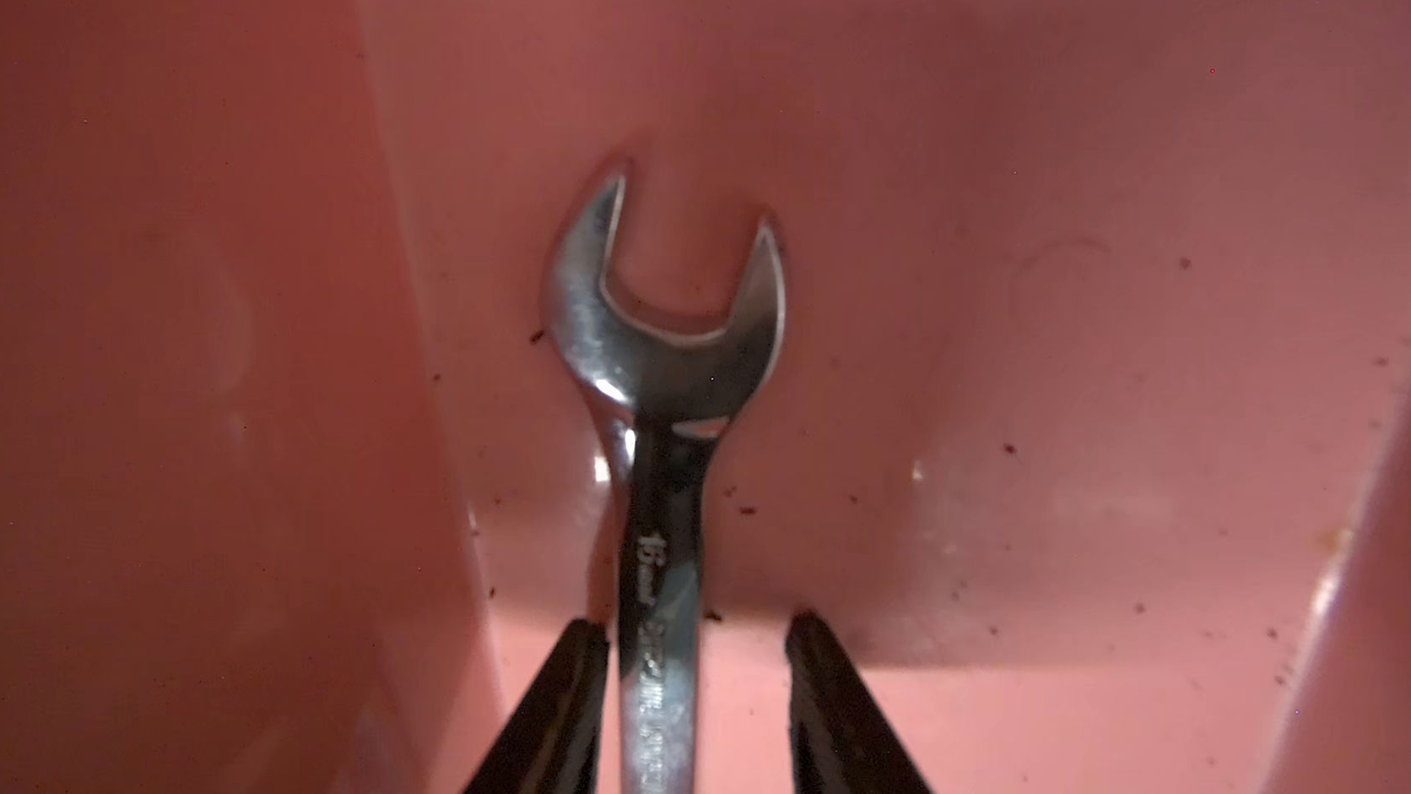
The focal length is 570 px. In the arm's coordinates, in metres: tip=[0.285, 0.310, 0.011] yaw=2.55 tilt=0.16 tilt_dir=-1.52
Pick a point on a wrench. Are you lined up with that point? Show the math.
Wrench: pixel (665, 381)
Where the gripper would land: (684, 652)
Offset right in the picture ≈ -0.002 m
Offset up in the picture ≈ 0.046 m
Picture right, in the arm's axes = (cos(yaw), sin(yaw)) = (cos(2.55), sin(2.55)) = (-0.830, 0.558)
Picture up, in the arm's axes = (-sin(yaw), cos(yaw)) = (-0.558, -0.830)
Move = offset right · picture right + offset up · picture up = -0.002 · (-0.830, 0.558) + 0.046 · (-0.558, -0.830) = (-0.024, -0.039) m
Goal = tip + move = (0.285, 0.310) + (-0.024, -0.039) = (0.261, 0.271) m
Length of the move = √((-0.024)² + (-0.039)²) = 0.046 m
Lined up (within 0.02 m)? 0.046 ≥ 0.02, so no
